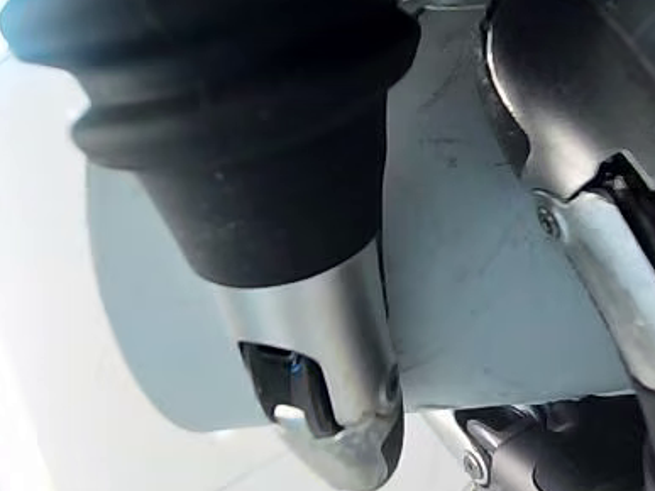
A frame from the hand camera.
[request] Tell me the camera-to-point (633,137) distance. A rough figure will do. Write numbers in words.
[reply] fifty-nine millimetres
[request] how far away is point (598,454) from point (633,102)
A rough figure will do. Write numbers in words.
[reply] seventy-three millimetres
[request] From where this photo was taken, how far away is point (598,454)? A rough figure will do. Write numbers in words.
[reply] one hundred one millimetres
